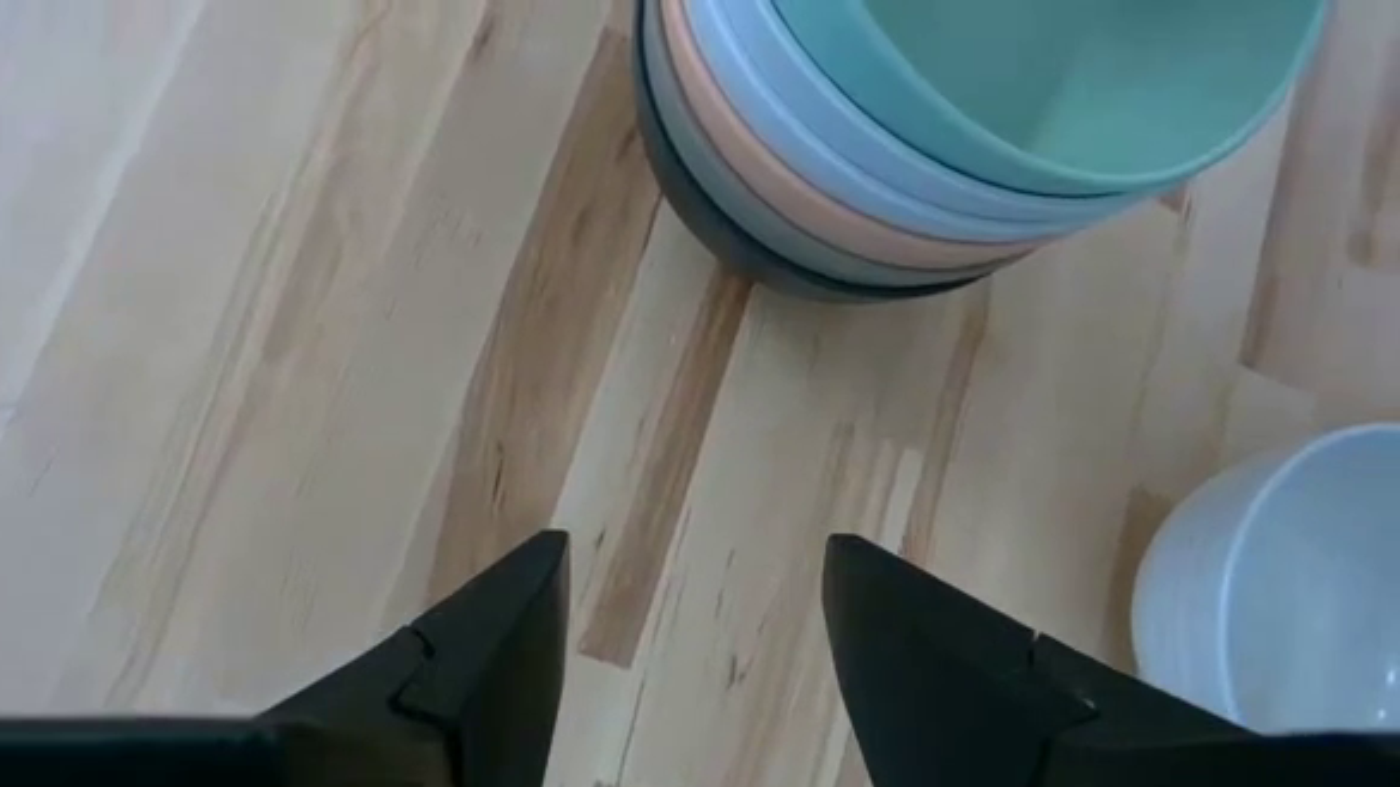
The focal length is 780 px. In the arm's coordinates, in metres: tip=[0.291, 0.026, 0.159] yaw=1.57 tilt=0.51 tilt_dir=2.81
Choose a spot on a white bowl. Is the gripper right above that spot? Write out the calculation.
White bowl: at (1269, 572)
Spot straight below the gripper: (584, 553)
Offset right in the image ≈ 0.278 m
Offset up in the image ≈ -0.010 m
Image right, in the arm's axes = (cos(yaw), sin(yaw)) = (cos(1.57), sin(1.57)) = (0.001, 1.000)
Image up, in the arm's axes = (-sin(yaw), cos(yaw)) = (-1.000, 0.001)
Move = offset right × image right + offset up × image up = 0.278 × (0.001, 1.000) + (-0.010) × (-1.000, 0.001) = (0.010, 0.278) m
New position = tip + move = (0.291, 0.026) + (0.010, 0.278) = (0.301, 0.304) m
Distance to move = √(0.010² + 0.278²) = 0.278 m
Lined up (within 0.02 m)? 0.278 ≥ 0.02, so no
